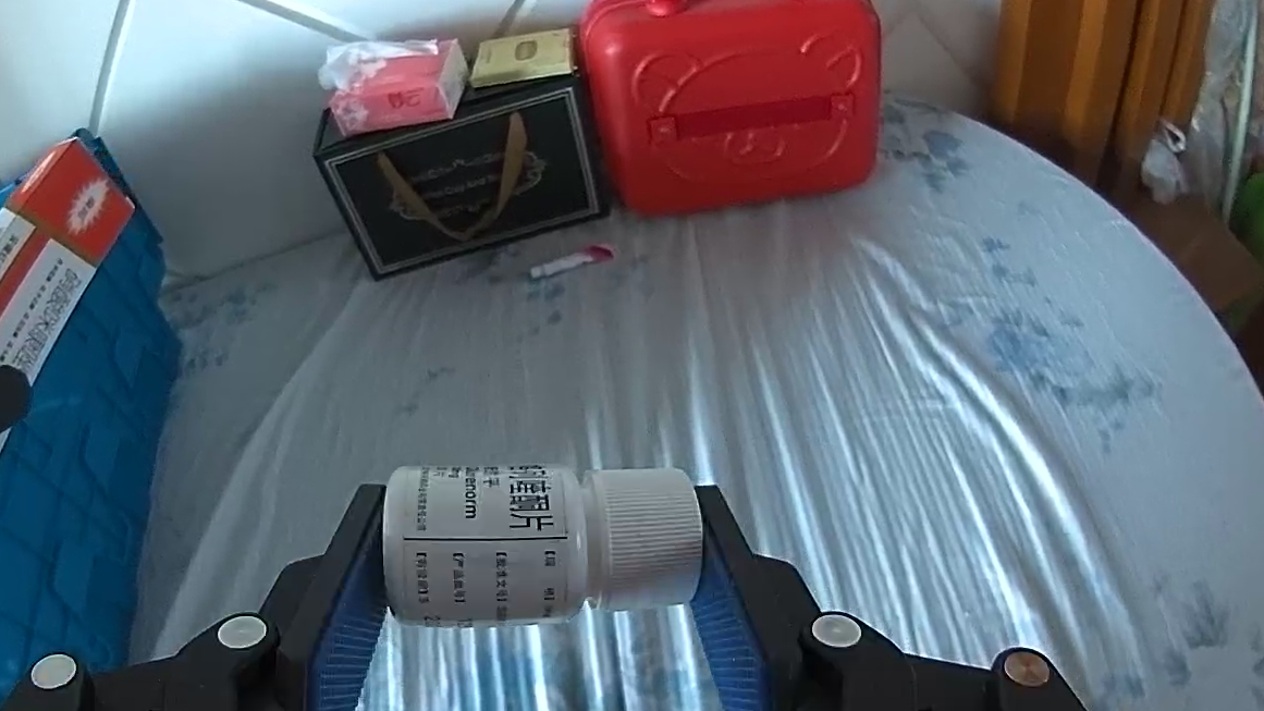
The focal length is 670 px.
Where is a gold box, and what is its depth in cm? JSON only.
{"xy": [522, 59], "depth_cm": 64.4}
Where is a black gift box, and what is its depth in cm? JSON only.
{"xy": [467, 193], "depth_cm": 68.8}
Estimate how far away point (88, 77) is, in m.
0.636
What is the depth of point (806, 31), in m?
0.542
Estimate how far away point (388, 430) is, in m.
0.605
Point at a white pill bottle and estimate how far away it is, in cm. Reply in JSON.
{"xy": [511, 541], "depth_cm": 10.3}
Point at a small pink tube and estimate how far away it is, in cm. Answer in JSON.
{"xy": [571, 264], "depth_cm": 70.1}
